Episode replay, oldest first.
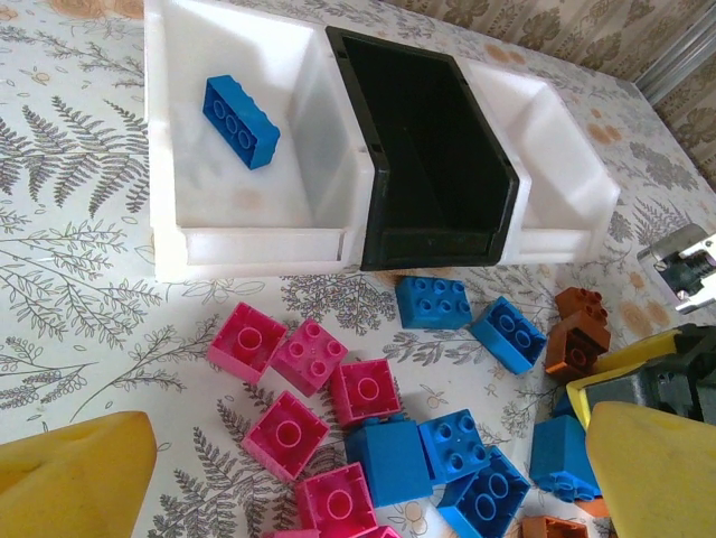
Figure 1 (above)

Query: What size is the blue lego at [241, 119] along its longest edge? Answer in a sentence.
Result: It's about 7.0 cm long.
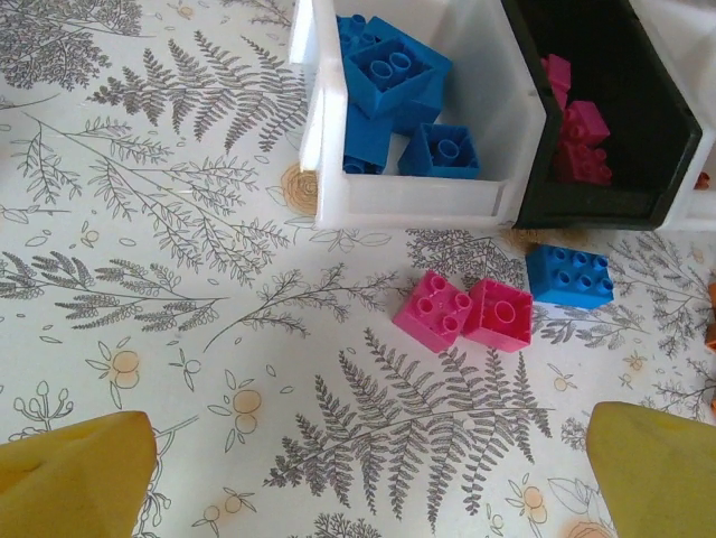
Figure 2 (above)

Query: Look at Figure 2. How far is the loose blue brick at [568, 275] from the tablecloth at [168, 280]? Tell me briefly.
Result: Roughly 22.9 cm.
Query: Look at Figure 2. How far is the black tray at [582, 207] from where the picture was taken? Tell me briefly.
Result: 27.3 cm from the camera.
